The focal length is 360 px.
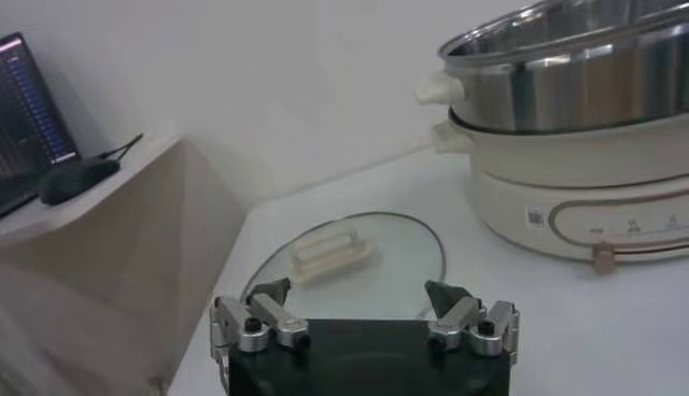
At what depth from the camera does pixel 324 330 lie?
0.499ft

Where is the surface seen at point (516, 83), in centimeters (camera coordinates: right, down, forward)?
(14.1, -9.7, 29.3)

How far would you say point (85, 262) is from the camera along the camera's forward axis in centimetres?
81.5

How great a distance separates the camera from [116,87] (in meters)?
0.66

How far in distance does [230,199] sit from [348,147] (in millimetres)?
278

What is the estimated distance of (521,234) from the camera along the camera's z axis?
1.249ft

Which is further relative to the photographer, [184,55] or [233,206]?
[233,206]

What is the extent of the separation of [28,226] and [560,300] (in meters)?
0.58

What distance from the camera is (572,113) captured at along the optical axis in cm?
27.8

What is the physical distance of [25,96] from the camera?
0.62 metres

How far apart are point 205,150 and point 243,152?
7.8cm

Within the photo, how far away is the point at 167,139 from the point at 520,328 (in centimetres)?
63.8

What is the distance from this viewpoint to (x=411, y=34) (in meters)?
0.63

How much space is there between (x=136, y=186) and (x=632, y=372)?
0.83 metres

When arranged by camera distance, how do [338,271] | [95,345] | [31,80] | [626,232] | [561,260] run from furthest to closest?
1. [95,345]
2. [31,80]
3. [338,271]
4. [561,260]
5. [626,232]

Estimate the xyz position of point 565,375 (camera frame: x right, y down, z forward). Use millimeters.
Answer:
(170, 136, 272)

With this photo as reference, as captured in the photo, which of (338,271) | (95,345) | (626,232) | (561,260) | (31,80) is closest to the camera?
(626,232)

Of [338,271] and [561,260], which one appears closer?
[561,260]

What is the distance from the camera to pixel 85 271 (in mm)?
827

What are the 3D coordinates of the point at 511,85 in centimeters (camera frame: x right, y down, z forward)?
(14.0, -9.6, 29.7)

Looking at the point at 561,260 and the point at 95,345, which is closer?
the point at 561,260

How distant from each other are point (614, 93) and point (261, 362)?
0.29 meters

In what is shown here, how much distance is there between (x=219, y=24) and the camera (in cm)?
61.5
